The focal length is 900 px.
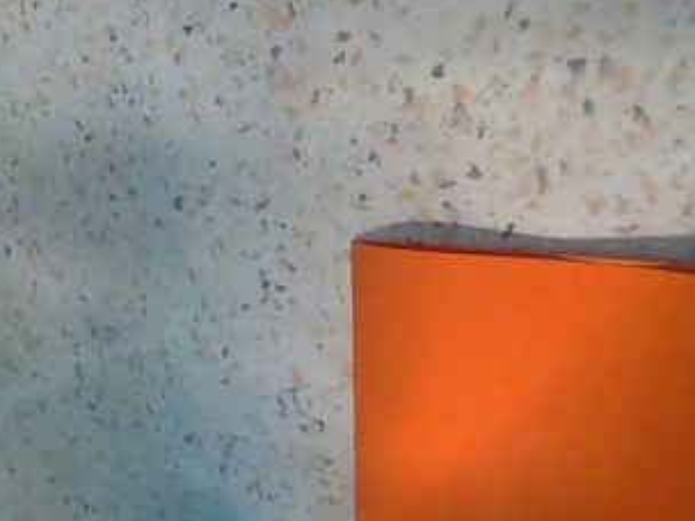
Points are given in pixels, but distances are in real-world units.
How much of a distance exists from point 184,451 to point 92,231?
0.055 metres

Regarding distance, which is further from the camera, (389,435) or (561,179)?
(389,435)

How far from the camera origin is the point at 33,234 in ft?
0.730

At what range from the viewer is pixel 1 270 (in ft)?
0.778

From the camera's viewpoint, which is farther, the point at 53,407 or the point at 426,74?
the point at 53,407

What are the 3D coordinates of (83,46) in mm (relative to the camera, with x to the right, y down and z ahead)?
(-57, -45, 195)

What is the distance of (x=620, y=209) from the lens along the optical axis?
0.123 metres

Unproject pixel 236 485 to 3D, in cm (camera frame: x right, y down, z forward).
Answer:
(-2.4, 4.8, 18.6)

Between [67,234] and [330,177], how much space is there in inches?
3.38

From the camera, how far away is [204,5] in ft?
0.551

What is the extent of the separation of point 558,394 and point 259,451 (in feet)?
0.242

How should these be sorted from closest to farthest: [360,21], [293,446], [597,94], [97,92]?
[597,94] < [360,21] < [293,446] < [97,92]

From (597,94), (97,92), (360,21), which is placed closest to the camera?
(597,94)

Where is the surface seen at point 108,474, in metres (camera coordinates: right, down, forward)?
(-0.061, 0.054, 0.219)

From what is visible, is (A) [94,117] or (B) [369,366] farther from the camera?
(A) [94,117]

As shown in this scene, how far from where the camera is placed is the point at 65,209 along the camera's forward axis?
21.1cm

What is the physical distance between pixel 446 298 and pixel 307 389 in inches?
1.62

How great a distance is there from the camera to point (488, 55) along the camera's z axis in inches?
5.20

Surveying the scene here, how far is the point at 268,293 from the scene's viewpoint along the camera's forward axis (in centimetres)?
17.0

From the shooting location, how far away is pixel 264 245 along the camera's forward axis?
0.169 metres

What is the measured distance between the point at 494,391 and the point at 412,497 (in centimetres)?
2.6

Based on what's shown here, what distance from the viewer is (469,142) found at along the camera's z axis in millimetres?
136

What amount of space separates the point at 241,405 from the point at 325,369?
1.06 inches
